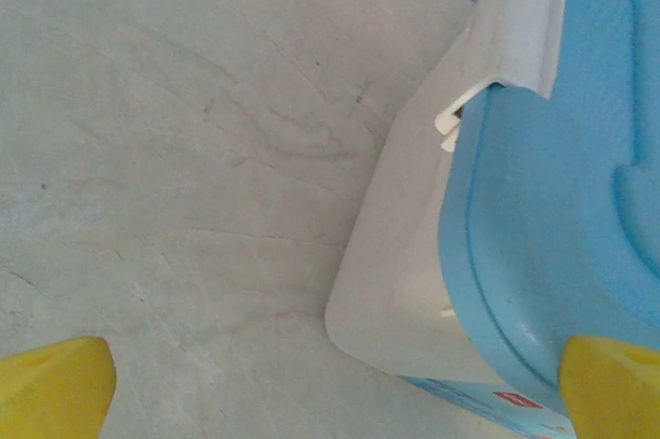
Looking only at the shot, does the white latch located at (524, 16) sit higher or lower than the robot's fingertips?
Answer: Higher.
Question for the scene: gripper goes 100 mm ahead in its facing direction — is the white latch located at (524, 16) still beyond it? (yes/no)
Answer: No.
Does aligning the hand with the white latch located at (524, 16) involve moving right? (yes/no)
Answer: Yes.
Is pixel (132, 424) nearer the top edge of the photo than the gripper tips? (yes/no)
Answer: No.
